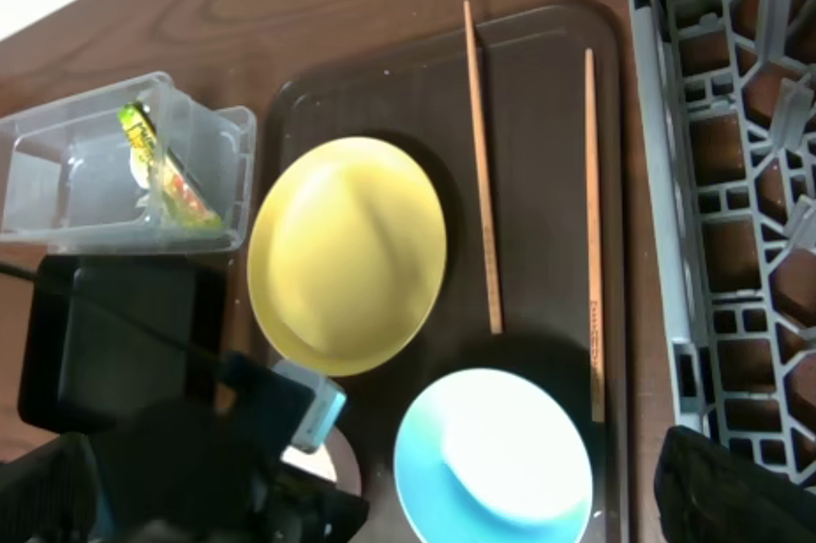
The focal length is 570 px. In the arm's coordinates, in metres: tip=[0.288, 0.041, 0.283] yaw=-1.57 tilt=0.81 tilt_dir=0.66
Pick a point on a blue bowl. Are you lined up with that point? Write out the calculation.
Blue bowl: pixel (494, 478)
Going straight down, the gripper lands at: (633, 405)
Offset right in the picture ≈ -0.085 m
Offset up in the picture ≈ -0.049 m
Picture right, in the arm's axes = (cos(yaw), sin(yaw)) = (cos(-1.57), sin(-1.57)) = (0.001, -1.000)
Picture up, in the arm's axes = (-sin(yaw), cos(yaw)) = (1.000, 0.001)
Move = offset right × picture right + offset up × picture up = -0.085 × (0.001, -1.000) + (-0.049) × (1.000, 0.001) = (-0.049, 0.085) m
Target = tip + move = (0.288, 0.041) + (-0.049, 0.085) = (0.239, 0.126) m
Distance to move = √((-0.049)² + 0.085²) = 0.098 m
Lined up (within 0.02 m)? 0.098 ≥ 0.02, so no
